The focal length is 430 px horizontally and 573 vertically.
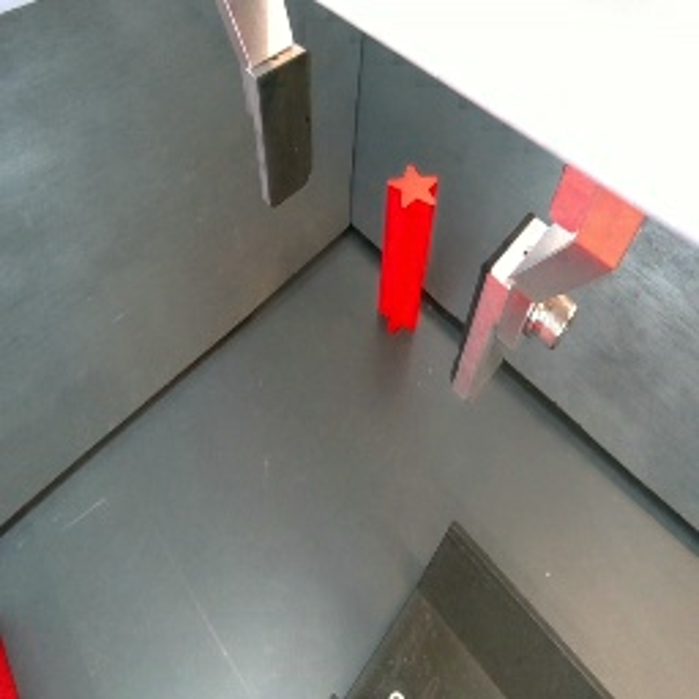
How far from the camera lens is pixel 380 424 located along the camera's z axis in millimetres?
323

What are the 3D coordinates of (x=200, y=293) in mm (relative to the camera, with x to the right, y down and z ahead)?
(-112, -35, 339)

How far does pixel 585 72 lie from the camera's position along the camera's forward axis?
0.07m

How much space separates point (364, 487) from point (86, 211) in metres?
0.24

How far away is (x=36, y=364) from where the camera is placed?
28.5 centimetres

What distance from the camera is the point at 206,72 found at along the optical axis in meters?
0.34

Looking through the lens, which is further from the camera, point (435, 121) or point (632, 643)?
point (435, 121)

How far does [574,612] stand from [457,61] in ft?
0.90

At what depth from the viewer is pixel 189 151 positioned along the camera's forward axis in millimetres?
331

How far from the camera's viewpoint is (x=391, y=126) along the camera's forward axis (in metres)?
0.39

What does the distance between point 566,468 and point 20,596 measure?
0.37 meters

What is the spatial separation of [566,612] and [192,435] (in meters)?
0.27

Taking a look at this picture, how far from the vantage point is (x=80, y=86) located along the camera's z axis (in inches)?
11.51

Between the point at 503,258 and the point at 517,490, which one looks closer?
the point at 503,258

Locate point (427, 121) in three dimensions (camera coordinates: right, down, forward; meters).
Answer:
(0.075, -0.152, 0.373)

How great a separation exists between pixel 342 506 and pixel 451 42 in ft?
0.82

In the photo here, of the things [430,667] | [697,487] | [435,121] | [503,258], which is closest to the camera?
[503,258]

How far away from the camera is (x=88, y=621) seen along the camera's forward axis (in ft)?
0.85

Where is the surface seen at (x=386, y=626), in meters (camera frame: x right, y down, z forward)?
(0.028, 0.125, 0.259)

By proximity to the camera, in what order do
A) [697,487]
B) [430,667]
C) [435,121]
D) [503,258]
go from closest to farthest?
[503,258], [430,667], [697,487], [435,121]

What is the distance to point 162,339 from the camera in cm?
32.6

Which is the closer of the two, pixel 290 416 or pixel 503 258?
pixel 503 258

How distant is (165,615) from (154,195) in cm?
22.0
